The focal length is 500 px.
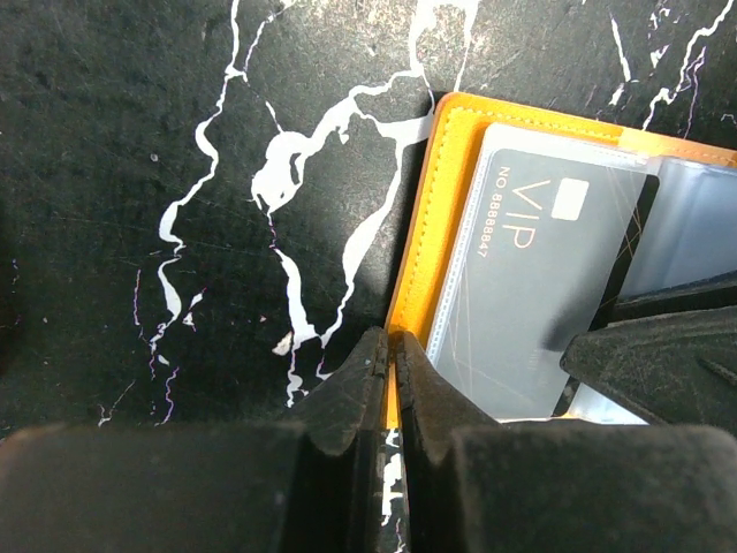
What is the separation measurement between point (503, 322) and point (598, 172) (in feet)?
0.17

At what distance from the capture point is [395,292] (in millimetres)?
141

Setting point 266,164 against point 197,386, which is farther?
point 197,386

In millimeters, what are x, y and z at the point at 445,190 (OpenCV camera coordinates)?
(20, -22, 129)

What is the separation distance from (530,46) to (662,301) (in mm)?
85

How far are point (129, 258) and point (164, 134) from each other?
3.2 centimetres

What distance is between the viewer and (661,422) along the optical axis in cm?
12.9

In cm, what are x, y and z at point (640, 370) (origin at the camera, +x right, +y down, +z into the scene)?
(7.5, 2.6, 13.1)

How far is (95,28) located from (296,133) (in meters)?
0.04

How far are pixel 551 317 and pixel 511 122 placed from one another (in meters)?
0.06

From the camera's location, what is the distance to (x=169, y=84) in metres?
0.11

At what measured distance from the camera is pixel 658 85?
0.14 meters

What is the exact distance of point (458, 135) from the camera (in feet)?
0.41

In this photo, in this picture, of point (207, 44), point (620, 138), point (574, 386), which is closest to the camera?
point (207, 44)

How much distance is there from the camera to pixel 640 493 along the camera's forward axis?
3.0 centimetres

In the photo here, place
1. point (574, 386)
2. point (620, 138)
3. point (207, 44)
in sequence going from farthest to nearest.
1. point (574, 386)
2. point (620, 138)
3. point (207, 44)

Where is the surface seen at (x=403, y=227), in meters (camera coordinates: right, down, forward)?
(0.010, -0.013, 0.137)

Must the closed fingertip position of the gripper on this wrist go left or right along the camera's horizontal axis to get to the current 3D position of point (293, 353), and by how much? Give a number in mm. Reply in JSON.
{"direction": "left", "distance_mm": 28}

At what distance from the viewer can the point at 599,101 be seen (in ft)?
0.45

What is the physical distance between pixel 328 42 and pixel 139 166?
5.1 cm

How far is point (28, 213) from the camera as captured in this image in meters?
0.12

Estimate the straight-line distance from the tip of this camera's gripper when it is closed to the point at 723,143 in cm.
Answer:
12.3

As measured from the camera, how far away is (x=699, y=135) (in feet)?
0.48

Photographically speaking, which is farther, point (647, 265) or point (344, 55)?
point (647, 265)

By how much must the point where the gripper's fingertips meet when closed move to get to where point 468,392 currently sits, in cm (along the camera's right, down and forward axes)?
(2.5, 1.8, 0.8)

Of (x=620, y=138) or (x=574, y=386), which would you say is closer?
(x=620, y=138)

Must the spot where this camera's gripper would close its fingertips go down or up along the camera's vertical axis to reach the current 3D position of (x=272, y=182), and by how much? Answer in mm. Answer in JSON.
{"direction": "up", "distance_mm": 42}
